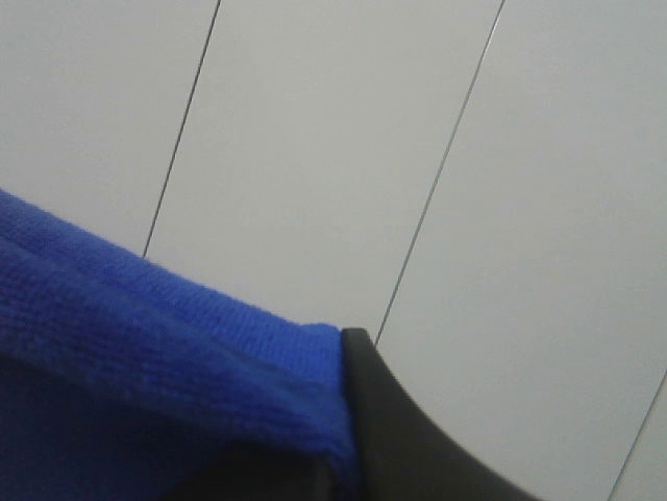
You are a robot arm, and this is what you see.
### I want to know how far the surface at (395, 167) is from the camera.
27.3 inches

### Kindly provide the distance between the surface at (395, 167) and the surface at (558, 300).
10.6 inches

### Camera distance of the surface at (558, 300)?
26.5 inches

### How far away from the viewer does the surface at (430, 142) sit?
27.0 inches

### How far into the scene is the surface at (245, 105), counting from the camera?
28.6 inches

